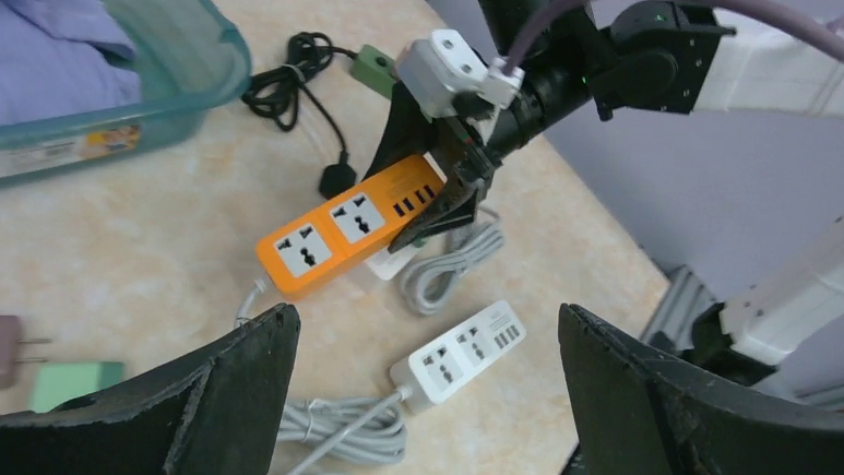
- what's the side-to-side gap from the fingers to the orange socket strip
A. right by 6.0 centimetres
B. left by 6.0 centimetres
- B.
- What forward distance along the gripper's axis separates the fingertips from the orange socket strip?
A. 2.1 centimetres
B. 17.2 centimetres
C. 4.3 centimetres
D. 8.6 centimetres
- B.
